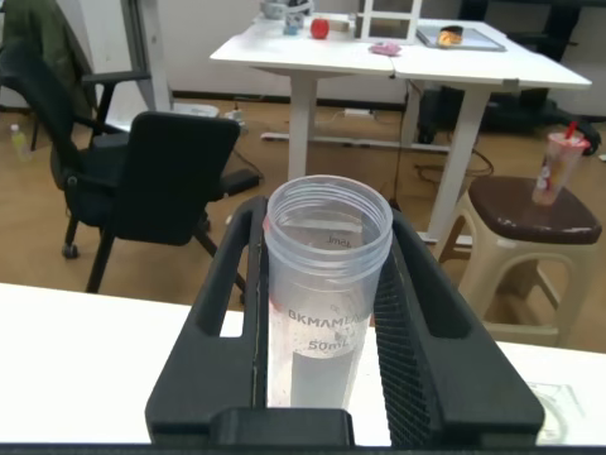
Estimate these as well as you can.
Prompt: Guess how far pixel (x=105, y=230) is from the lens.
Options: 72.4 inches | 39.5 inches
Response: 39.5 inches

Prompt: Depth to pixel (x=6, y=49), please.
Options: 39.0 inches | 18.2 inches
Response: 39.0 inches

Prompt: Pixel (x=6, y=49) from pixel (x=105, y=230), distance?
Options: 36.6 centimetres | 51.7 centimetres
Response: 51.7 centimetres

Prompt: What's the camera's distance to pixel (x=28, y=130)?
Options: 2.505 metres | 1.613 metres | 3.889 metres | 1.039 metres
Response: 2.505 metres

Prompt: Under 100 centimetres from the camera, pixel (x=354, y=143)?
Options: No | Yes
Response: No

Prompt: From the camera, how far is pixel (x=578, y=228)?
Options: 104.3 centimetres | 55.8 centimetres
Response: 104.3 centimetres

